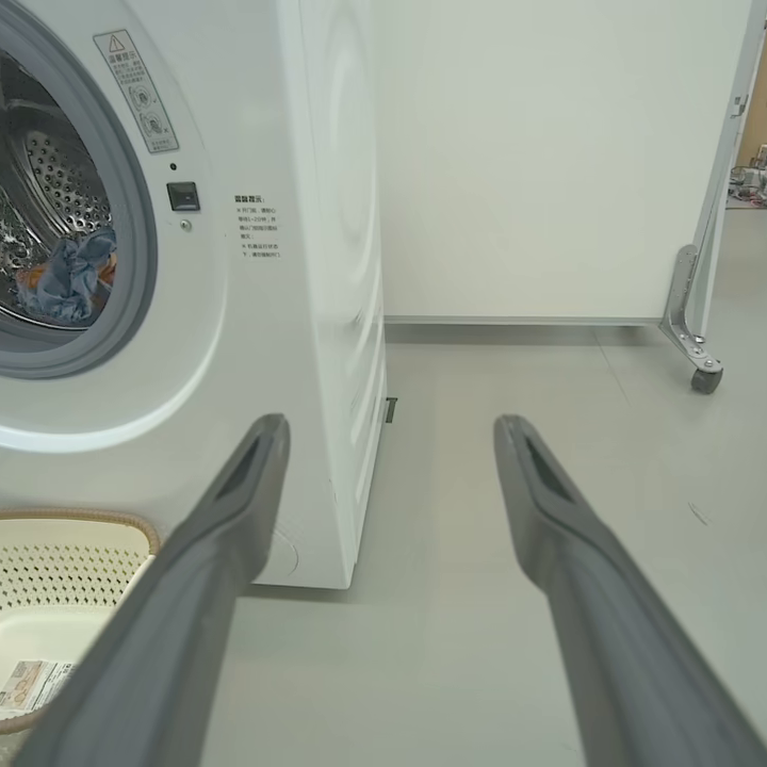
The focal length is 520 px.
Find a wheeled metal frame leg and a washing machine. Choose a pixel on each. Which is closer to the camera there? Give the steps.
Wheeled metal frame leg: pixel (705, 381), depth ≈ 97.5 cm
Washing machine: pixel (103, 136), depth ≈ 38.9 cm
Depths: 38.9 < 97.5
Closer: washing machine
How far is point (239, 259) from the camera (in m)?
0.414
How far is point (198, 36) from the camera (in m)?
0.338
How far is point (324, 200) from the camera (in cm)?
45.5
